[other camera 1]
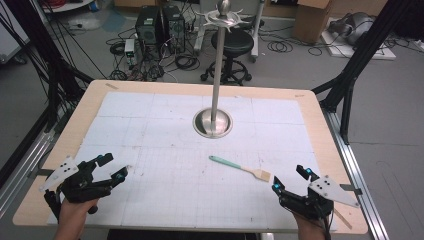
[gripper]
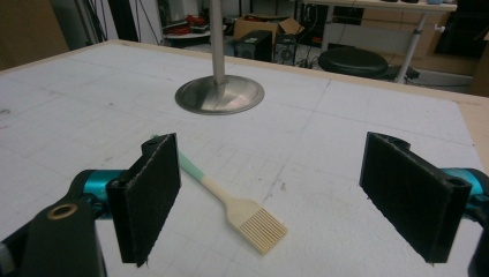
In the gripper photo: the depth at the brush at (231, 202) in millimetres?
Roughly 229 mm from the viewpoint.

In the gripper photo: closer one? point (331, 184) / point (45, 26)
It's point (331, 184).

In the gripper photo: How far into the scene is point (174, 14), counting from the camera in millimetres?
Close to 3038 mm.

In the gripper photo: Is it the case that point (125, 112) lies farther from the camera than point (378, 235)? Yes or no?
yes

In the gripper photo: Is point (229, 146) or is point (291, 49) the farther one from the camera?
My answer is point (291, 49).

